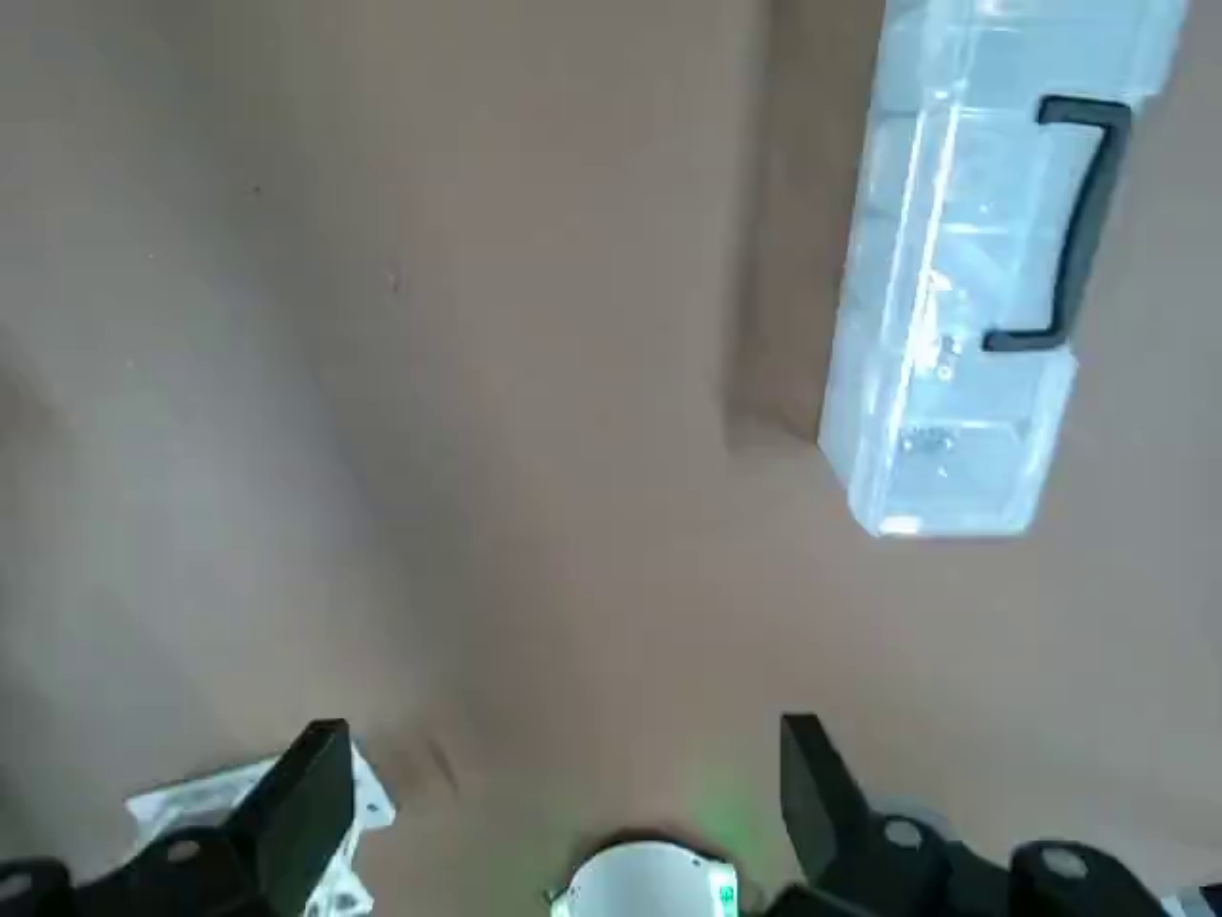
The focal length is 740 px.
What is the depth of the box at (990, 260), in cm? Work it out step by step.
Physical size: about 13.9 cm
Endpoints: (851, 237), (1090, 277)
Size in the image = sqrt((1090 - 851)^2 + (277 - 237)^2) = 242 px
Distance from the camera = focal length * physical size / size in the image = 740 * 13.9 / 242 = 42.5 cm
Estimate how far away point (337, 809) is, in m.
0.134
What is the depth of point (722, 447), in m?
0.547
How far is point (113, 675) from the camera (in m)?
0.612
